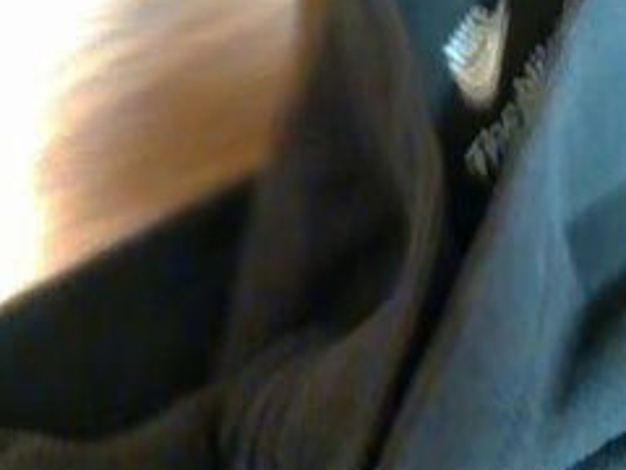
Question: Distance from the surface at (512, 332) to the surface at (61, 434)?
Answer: about 3.1 inches

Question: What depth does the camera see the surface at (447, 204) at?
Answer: about 5.5 inches

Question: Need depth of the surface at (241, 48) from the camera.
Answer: about 5.6 inches

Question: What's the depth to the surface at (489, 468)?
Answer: about 5.9 inches

